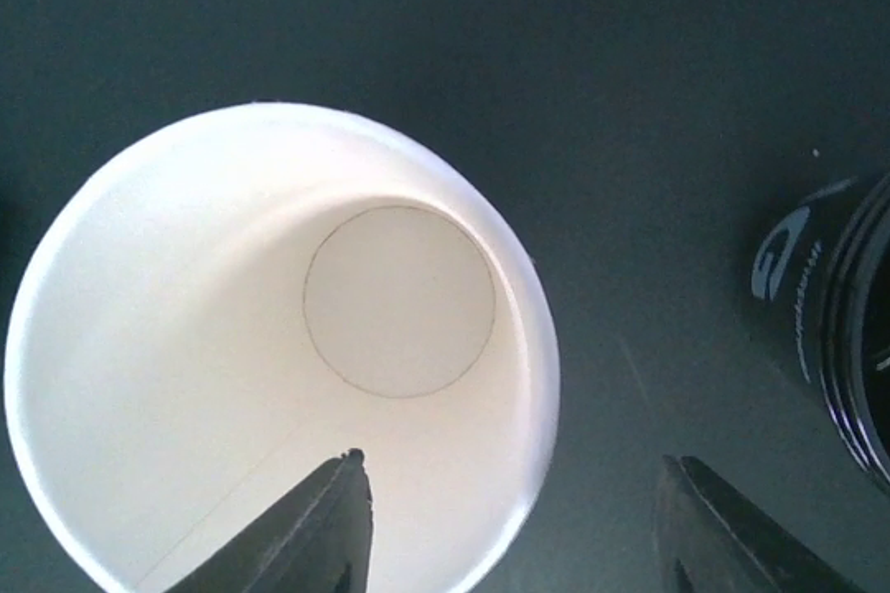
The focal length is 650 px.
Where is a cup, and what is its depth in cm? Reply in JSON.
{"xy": [276, 289], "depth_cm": 18.2}
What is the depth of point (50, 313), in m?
0.10
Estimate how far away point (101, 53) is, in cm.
22.6
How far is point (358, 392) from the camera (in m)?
0.21
